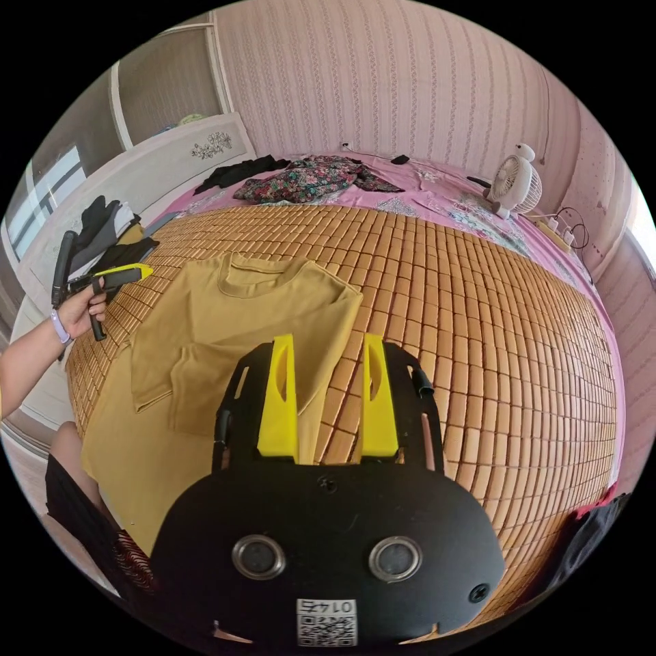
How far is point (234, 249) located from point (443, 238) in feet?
1.409

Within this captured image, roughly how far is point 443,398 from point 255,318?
0.249 m

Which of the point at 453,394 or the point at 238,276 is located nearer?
the point at 453,394

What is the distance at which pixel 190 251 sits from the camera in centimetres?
38.8

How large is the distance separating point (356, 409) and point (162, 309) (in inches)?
14.62

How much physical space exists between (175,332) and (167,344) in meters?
0.023

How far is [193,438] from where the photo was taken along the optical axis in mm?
170

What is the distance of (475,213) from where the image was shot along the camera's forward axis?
38.5 cm

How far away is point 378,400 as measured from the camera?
0.073 meters

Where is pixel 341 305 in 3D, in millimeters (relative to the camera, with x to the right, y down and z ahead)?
(21, -37, 246)

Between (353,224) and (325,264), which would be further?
(353,224)

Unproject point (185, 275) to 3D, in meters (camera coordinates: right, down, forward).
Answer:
(-0.289, -0.120, 0.325)

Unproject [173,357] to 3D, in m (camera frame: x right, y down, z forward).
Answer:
(-0.221, 0.035, 0.229)

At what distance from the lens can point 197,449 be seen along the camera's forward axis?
16.3 cm

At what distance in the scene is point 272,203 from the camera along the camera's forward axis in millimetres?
475

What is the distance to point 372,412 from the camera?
6.9cm

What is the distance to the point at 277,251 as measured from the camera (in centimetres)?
32.7

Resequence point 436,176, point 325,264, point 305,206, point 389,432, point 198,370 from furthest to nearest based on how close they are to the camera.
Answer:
point 436,176, point 305,206, point 325,264, point 198,370, point 389,432

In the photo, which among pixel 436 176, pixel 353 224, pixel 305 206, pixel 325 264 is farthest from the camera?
pixel 436 176

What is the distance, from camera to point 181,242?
43.6cm

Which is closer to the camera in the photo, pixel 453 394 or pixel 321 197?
pixel 453 394

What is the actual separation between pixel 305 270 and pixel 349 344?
0.446 ft

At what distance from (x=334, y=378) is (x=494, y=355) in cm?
20.7
